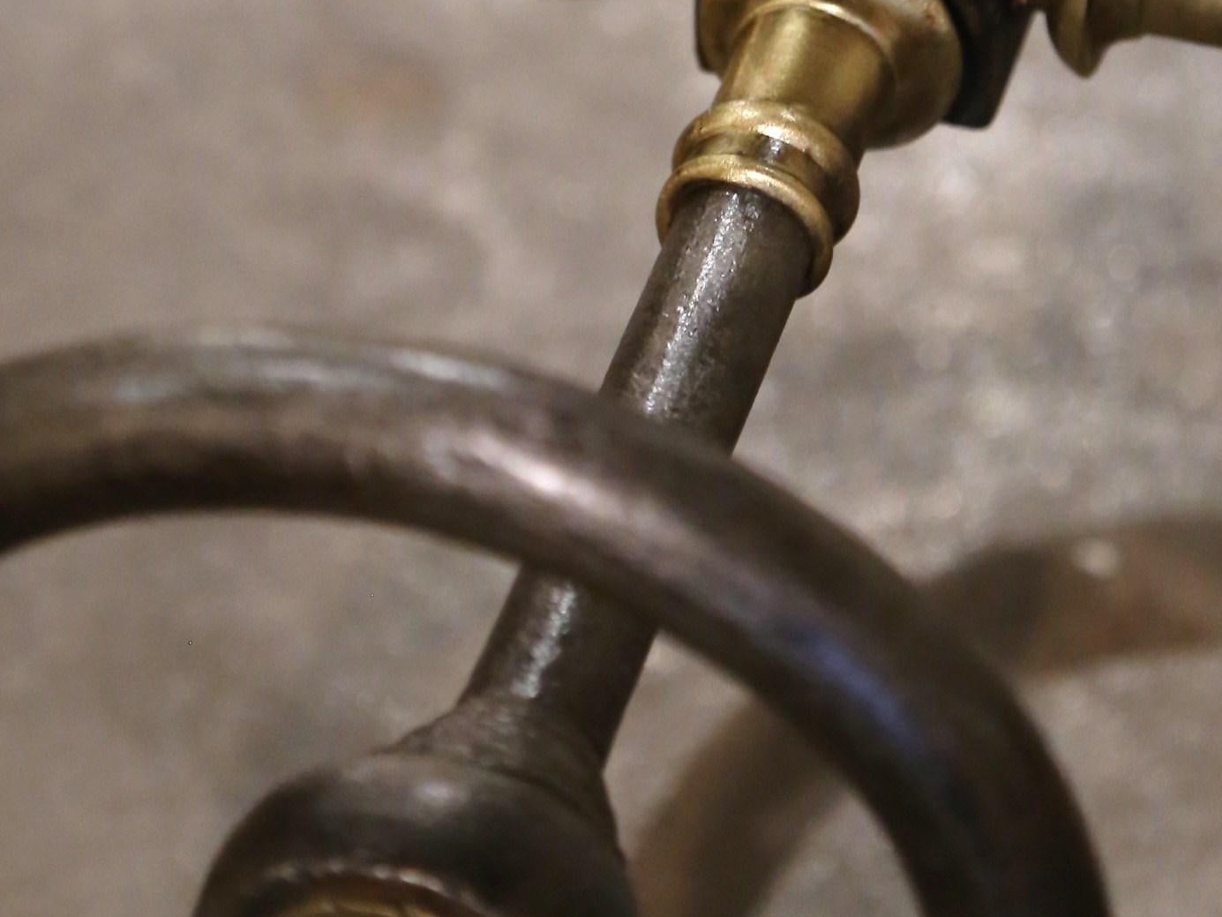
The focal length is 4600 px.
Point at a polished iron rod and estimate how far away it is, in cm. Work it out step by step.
Pixel: (678, 388)
Edges: (538, 717), (765, 194)
Size in pixels = sqrt((765 - 538)^2 + (717 - 194)^2) = 570 px
Actual size ≈ 8.8 cm
Depth = focal length * actual size / size in pixels = 4600 * 8.8 / 570 = 71.0 cm
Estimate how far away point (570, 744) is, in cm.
68.5
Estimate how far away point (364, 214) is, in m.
1.102
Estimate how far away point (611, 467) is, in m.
0.629
